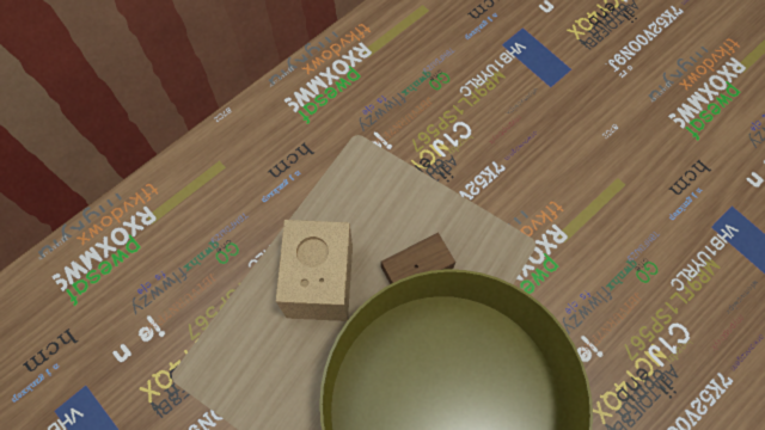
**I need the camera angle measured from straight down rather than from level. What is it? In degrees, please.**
20

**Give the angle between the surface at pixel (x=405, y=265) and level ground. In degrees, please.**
0

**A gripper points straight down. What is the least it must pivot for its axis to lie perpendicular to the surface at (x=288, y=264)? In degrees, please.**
0

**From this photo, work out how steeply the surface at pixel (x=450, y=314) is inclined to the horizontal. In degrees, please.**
0

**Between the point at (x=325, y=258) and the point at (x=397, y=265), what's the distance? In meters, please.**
0.082

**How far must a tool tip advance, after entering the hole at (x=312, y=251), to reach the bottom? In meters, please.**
0.008

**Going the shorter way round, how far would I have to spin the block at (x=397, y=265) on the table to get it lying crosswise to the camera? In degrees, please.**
28

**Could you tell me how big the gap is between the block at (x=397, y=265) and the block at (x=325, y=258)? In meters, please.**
0.031

